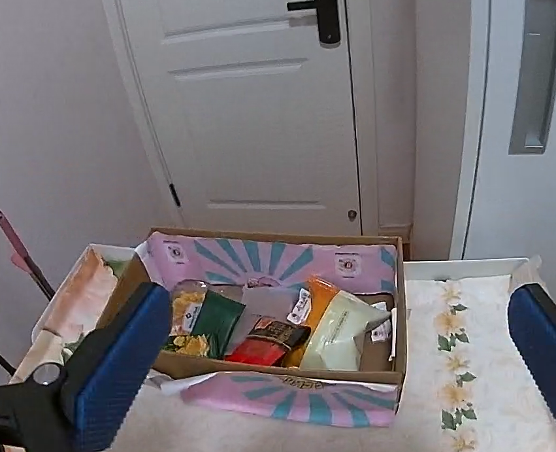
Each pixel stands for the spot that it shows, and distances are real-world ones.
- measured distance the point at x=25, y=244 to the point at x=440, y=93: 42.1 in
- depth to the point at x=368, y=70: 43.7 in
- camera range to the point at x=25, y=244: 37.8 in
- closest between the point at x=176, y=212 and the point at x=166, y=449: The point at x=166, y=449
- the point at x=440, y=93 z-depth: 21.6 in
- depth of the point at x=400, y=138: 48.9 in
- the point at x=511, y=244 depth estimate: 18.3 in
